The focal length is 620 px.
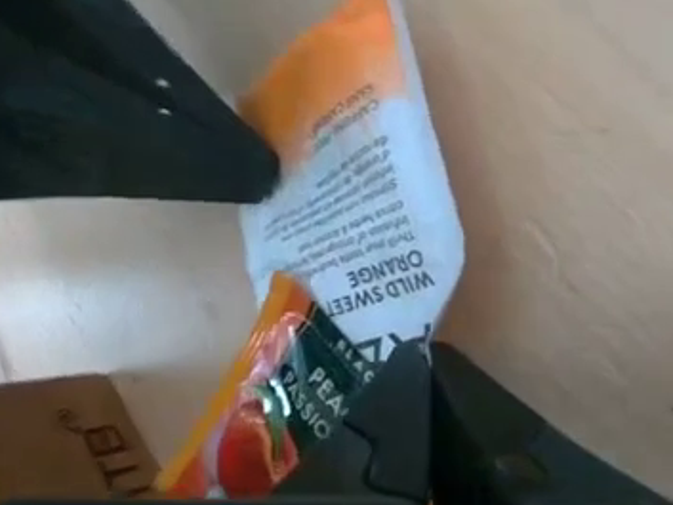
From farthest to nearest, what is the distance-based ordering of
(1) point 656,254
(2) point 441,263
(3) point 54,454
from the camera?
(3) point 54,454, (2) point 441,263, (1) point 656,254

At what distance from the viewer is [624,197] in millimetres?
96

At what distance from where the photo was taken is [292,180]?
0.143 meters

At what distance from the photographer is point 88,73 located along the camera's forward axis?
13.0 cm

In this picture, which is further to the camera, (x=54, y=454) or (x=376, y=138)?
(x=54, y=454)

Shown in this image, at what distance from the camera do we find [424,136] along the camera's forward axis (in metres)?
0.118

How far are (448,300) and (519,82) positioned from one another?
0.134 feet

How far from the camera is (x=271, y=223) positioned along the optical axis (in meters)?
0.146

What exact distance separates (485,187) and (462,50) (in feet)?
0.088

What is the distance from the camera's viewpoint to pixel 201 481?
149mm

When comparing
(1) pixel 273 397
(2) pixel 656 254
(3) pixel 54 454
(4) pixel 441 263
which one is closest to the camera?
(2) pixel 656 254

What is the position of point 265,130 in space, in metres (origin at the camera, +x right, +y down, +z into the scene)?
(-0.017, -0.029, 0.149)

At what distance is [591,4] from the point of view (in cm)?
10.1

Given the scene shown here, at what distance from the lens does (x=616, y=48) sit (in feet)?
0.323

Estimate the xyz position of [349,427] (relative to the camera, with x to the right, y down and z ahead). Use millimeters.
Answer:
(2, 21, 72)

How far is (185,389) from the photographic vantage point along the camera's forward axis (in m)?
0.164

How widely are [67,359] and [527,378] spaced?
154 millimetres

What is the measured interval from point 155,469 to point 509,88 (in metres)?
0.132

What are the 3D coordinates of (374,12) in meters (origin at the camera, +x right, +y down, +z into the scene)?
(0.008, -0.049, 0.127)

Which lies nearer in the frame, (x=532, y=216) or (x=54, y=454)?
(x=532, y=216)

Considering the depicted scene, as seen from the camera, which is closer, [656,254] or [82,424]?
[656,254]

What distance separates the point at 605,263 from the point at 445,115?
0.041 metres
